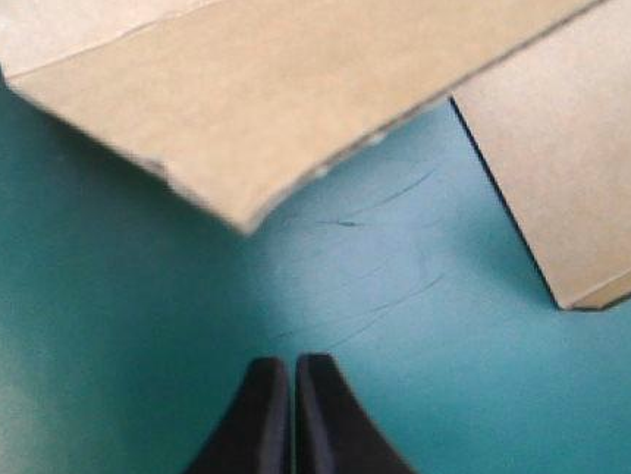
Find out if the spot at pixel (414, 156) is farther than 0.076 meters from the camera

Yes

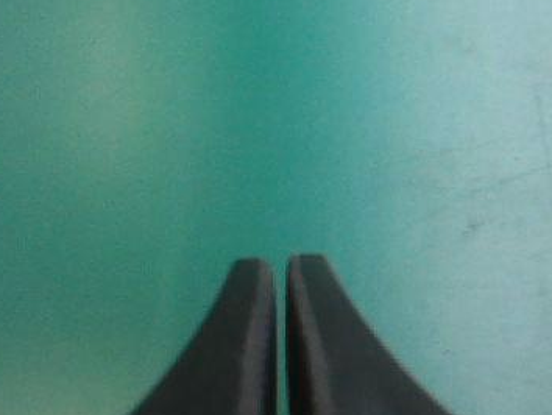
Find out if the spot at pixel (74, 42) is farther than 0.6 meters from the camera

No

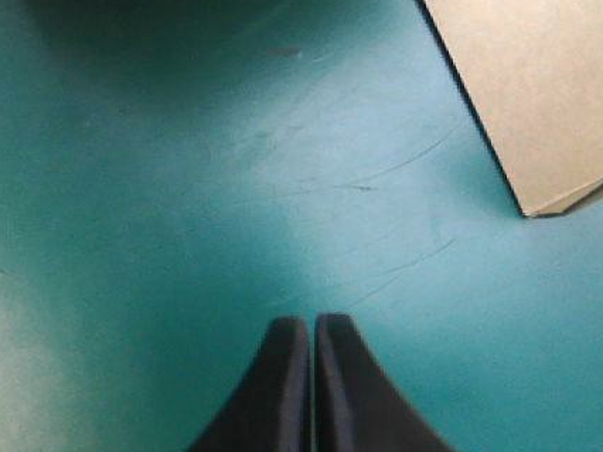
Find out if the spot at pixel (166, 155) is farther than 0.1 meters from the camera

Yes

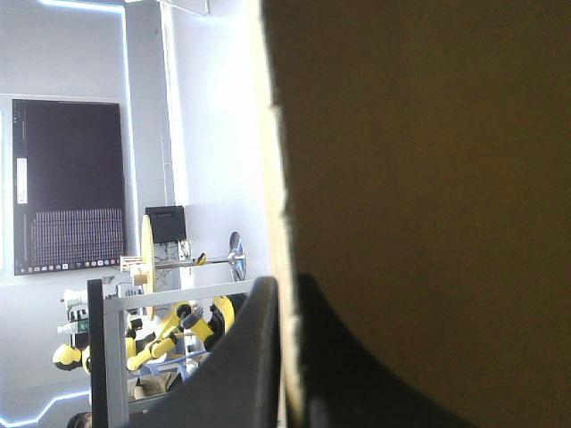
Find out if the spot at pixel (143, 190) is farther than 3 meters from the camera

Yes

